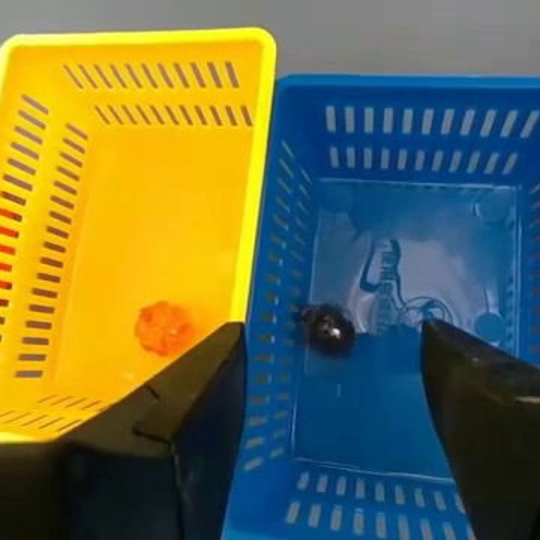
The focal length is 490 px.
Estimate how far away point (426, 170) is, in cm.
20.3
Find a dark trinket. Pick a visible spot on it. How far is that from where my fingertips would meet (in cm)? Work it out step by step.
Where the fingertips would meet: pixel (332, 353), depth: about 10.9 cm
Dark trinket: pixel (332, 326), depth: about 19.1 cm
Ahead = object depth - fingertip depth = 19.1 - 10.9 = 8.2 cm
Right of the fingertips: about 0.8 cm
Down from the fingertips: about 0.3 cm
Total distance = sqrt(ahead^2 + right^2 + down^2) = sqrt(8.2^2 + 0.8^2 + 0.3^2) = 8.2 cm
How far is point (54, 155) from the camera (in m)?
0.22
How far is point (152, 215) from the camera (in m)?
0.23
